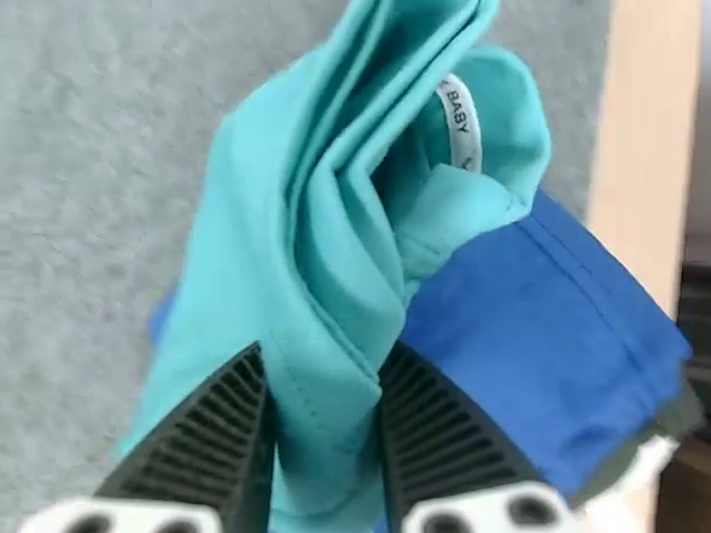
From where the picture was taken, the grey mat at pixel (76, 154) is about 29.0 cm away.
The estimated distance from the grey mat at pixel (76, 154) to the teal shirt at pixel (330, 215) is 24.2 cm.
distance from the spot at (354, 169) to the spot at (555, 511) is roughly 6.2 cm
